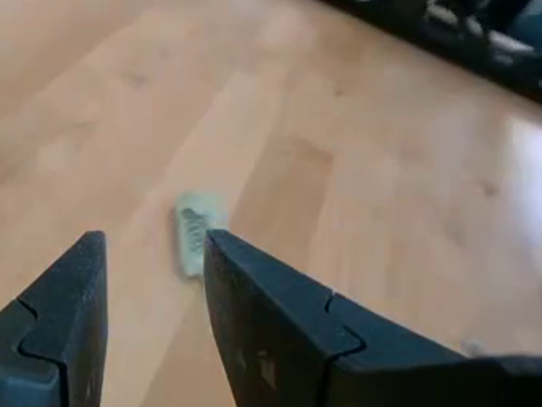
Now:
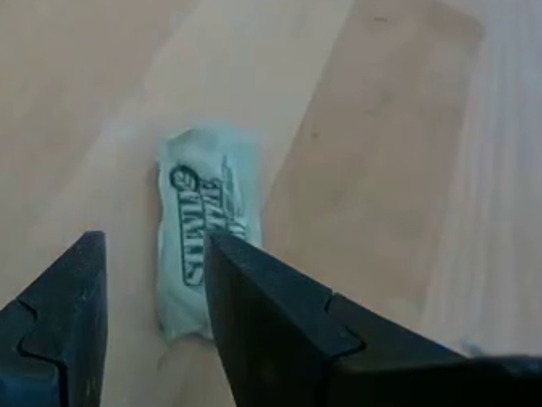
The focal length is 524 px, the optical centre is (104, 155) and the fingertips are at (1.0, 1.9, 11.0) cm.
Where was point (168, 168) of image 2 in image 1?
[181, 209]
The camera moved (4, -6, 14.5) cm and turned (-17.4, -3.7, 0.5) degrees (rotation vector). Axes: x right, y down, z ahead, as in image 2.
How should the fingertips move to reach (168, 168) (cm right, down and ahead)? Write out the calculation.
Same point in image 1: (181, 209)
Lens distortion: small
With the camera's turn undone = (181, 209) rotated by (17.4, 3.7, -0.5) degrees = (217, 47)
Parallax in y = 47 - 168 = -121 px
Pixels from centre = 47 - 155 = -108 px
Depth = (focal length · move down - pixels from centre · move ahead) / parallax = (524 · (-6) - (-108) · 14.5) / (-121) = (-3144 - (-1566)) / (-121) = -1578 / (-121) = 13.0 cm
Right of the camera = (x - centre x) · depth / focal length = (168 - 104) · 13.0 / 524 = 1.6 cm
Down from the camera = (y - centre y) · depth / focal length = (168 - 155) · 13.0 / 524 = 0.3 cm
From the fingertips = (right, down, depth) - fingertips = (1.6, 0.3, 13.0) - (1.0, 1.9, 11.0) = (0.6, -1.6, 2.0) cm
If I closed now, would that point be between the fingertips? no
